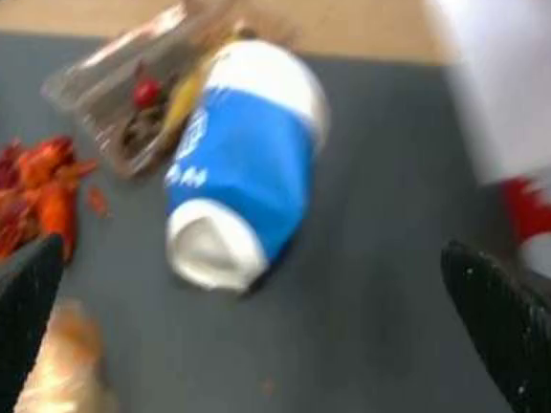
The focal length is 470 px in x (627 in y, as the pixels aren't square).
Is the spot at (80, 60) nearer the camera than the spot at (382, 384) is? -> no
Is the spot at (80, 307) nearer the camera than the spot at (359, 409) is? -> no
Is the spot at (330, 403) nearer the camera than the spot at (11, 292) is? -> no
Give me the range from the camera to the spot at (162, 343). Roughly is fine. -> about 29 cm
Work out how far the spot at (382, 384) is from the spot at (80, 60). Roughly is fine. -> about 38 cm
